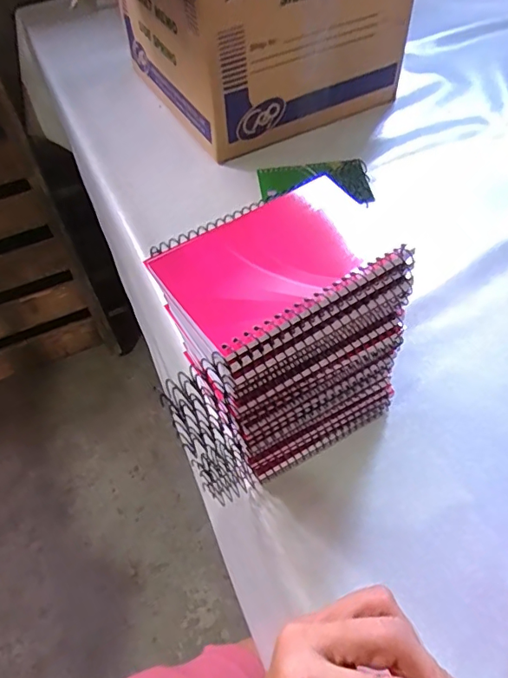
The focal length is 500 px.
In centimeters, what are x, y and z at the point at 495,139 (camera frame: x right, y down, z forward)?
(32.1, -26.6, 66.9)

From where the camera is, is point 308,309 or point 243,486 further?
point 243,486

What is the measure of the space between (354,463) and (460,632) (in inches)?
5.07

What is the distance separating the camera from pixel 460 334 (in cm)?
46.6

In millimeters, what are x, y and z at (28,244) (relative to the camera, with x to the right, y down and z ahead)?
(-551, -230, 1229)

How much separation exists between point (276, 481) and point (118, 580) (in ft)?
2.880

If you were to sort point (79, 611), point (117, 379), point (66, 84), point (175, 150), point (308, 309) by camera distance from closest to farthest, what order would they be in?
point (308, 309) → point (175, 150) → point (66, 84) → point (79, 611) → point (117, 379)

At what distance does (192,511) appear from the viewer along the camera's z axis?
1.166 m

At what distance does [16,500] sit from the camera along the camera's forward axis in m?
1.205

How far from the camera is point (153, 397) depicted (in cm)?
131.6

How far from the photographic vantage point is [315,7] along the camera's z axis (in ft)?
1.771

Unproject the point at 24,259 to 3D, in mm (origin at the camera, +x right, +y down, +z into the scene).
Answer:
(-567, -196, 1246)

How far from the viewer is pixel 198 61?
0.544 metres

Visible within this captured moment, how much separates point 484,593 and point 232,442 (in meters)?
0.199

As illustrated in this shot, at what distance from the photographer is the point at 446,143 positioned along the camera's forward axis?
67.2 centimetres

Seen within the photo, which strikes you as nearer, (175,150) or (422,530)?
(422,530)

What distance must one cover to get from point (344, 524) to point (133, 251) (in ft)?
1.587

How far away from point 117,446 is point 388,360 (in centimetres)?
102.3

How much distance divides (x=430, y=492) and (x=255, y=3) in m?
0.489

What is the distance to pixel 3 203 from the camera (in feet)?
3.771

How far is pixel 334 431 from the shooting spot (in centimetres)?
39.7

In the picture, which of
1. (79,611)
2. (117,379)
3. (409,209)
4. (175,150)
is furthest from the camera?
(117,379)

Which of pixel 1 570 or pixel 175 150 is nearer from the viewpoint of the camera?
pixel 175 150
